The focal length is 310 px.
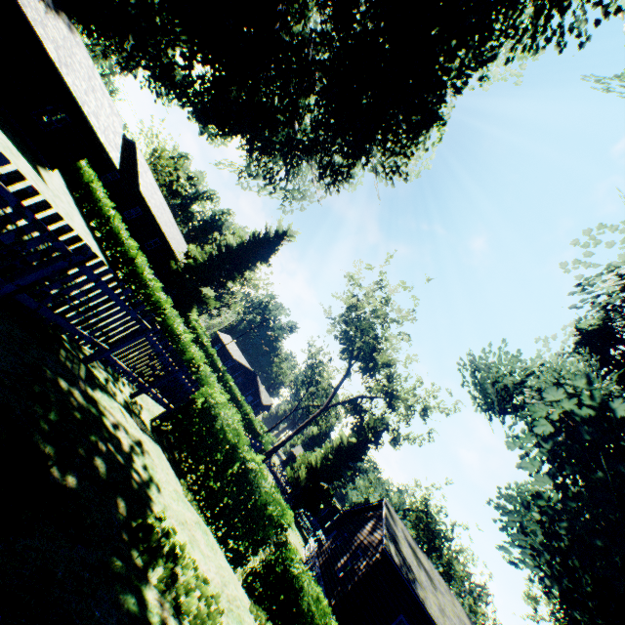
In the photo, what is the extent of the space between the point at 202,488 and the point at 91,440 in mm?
7696

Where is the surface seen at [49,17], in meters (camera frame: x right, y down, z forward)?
(-13.95, -15.66, 16.56)

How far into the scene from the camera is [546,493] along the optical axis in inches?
389

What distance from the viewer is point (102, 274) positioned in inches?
183

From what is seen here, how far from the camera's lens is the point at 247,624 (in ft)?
14.8

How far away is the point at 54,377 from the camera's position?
159 inches

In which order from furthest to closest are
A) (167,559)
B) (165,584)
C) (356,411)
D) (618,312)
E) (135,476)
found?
(356,411) > (618,312) > (135,476) > (167,559) > (165,584)

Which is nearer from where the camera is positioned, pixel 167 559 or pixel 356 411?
pixel 167 559

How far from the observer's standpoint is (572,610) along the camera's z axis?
9.63 meters

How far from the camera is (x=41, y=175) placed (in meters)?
16.6

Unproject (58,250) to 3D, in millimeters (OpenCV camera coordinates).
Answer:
(-3189, -777, 3918)

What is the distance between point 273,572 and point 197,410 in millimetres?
5534

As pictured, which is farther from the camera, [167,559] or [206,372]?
[206,372]

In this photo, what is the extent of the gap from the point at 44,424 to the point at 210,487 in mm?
7154

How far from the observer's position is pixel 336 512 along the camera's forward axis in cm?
6109

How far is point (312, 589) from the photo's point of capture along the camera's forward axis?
27.1ft

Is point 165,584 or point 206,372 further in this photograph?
point 206,372

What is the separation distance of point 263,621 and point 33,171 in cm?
2044

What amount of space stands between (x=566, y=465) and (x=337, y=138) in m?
14.9

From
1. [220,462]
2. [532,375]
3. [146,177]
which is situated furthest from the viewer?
[146,177]

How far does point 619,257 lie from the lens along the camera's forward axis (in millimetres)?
12086

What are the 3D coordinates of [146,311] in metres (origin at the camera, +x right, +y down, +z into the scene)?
(-3.11, -0.03, 5.88)

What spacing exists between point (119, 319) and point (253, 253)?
37.2 metres
